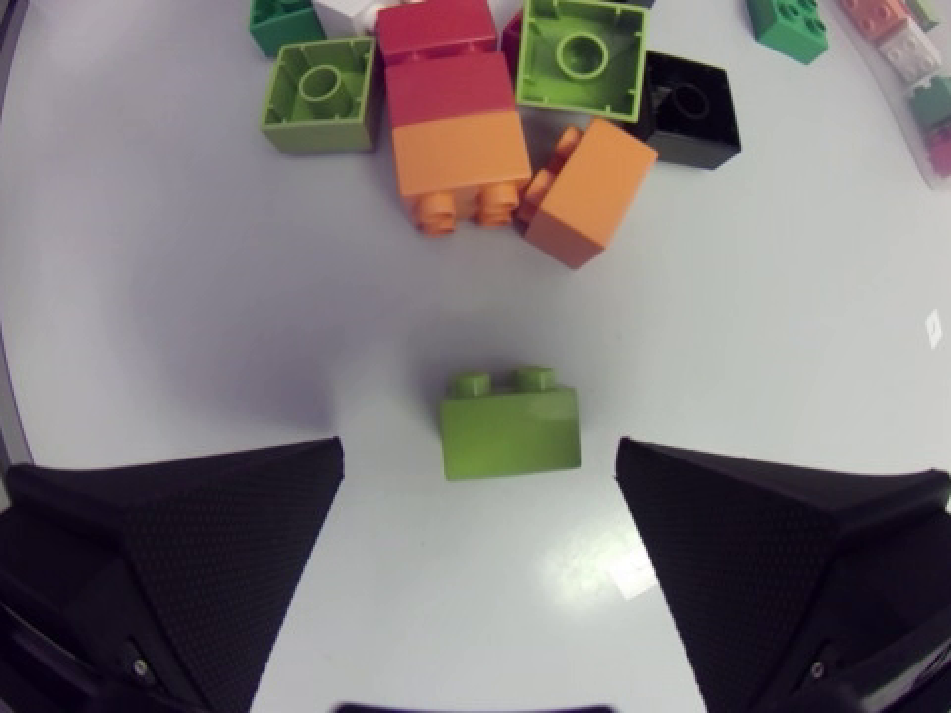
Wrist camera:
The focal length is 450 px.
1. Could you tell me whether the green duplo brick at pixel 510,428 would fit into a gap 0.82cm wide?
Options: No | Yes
No
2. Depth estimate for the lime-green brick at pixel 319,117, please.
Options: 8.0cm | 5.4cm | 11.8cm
11.8cm
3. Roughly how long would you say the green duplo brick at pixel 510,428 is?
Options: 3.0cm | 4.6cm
3.0cm
